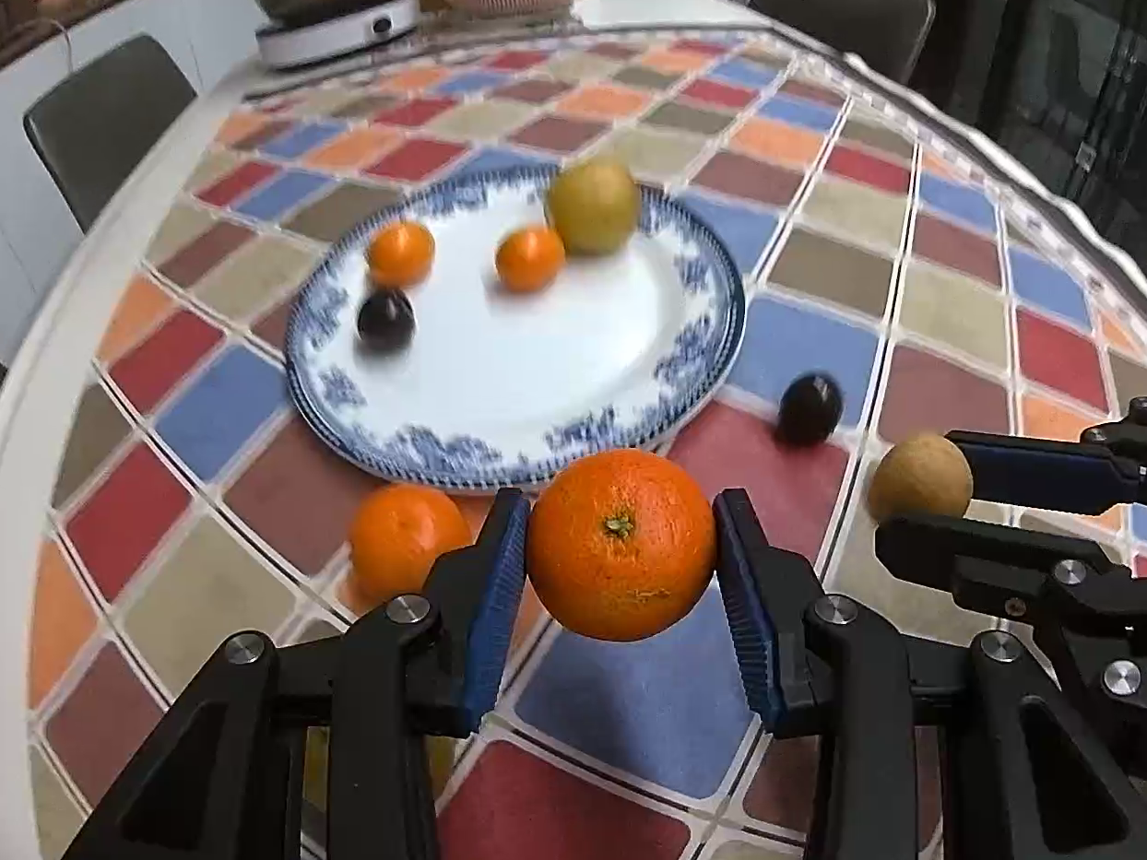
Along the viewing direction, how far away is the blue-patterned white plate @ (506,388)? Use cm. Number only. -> 22.9
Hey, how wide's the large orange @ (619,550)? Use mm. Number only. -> 37
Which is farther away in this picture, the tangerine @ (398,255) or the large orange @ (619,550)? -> tangerine
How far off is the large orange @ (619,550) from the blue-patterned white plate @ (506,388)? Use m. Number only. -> 0.140
